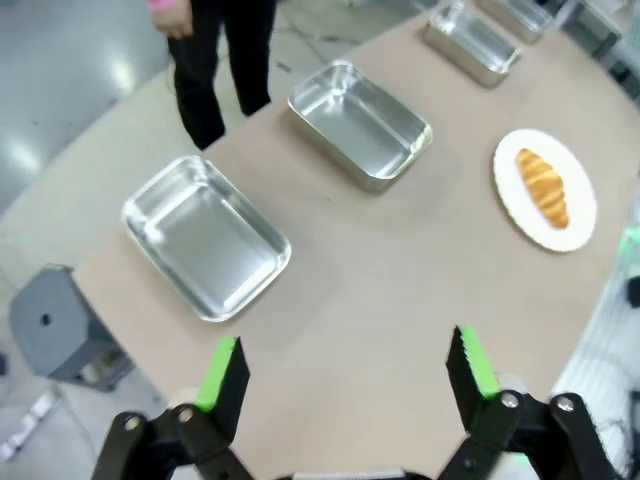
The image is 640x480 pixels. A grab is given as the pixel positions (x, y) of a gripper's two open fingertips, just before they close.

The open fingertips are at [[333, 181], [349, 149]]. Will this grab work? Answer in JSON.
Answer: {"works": true}

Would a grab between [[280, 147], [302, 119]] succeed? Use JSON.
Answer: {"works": false, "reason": "off_balance"}

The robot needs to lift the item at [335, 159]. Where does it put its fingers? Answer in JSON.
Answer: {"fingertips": [[318, 169], [340, 140]]}

